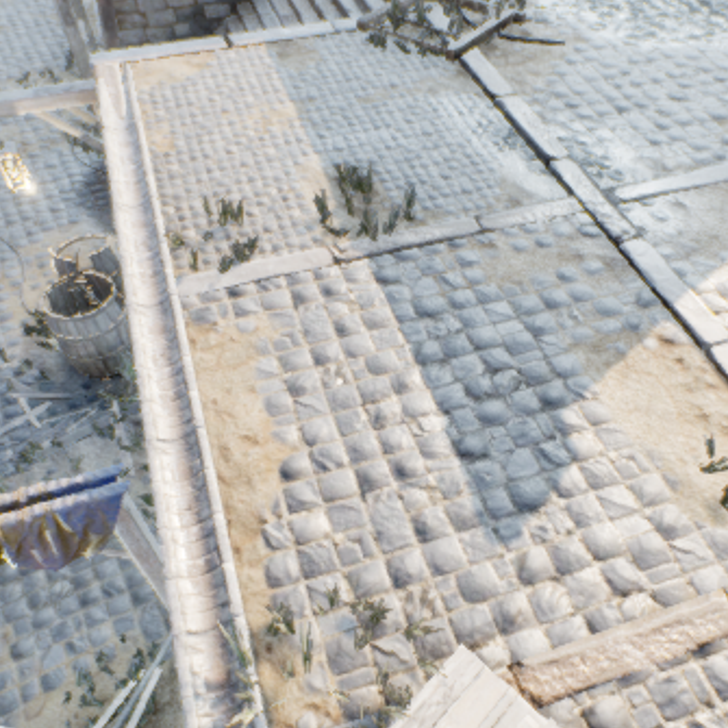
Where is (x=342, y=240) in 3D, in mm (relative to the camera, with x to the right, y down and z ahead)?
(-162, -1114, 6681)

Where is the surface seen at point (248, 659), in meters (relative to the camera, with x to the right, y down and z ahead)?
(-0.63, 1.66, 3.81)

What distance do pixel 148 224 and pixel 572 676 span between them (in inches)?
213

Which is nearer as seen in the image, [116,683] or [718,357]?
[718,357]

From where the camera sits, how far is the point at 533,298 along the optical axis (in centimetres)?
593

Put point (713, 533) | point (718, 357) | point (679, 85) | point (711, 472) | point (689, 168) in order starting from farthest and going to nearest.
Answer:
point (679, 85) > point (689, 168) > point (718, 357) > point (711, 472) > point (713, 533)

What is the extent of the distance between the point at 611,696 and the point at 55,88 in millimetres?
9518

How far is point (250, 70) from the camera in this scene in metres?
9.14

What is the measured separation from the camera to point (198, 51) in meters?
9.52

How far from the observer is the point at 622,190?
696cm

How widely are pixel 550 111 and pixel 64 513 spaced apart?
21.4 feet

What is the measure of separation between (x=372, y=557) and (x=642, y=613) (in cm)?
169

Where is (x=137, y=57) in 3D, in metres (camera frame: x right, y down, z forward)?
(-2.73, -3.73, 9.45)

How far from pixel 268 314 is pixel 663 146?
15.4ft

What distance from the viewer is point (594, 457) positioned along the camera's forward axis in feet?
15.5

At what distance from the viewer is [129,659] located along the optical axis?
23.9 ft

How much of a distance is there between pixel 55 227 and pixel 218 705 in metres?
10.9

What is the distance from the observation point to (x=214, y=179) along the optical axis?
7494mm

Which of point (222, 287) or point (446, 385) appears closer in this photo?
point (446, 385)

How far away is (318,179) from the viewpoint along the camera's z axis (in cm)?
741

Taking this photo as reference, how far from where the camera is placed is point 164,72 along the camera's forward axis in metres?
9.18

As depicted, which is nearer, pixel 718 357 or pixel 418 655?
pixel 418 655

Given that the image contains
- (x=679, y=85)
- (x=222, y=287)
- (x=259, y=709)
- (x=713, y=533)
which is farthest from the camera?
(x=679, y=85)
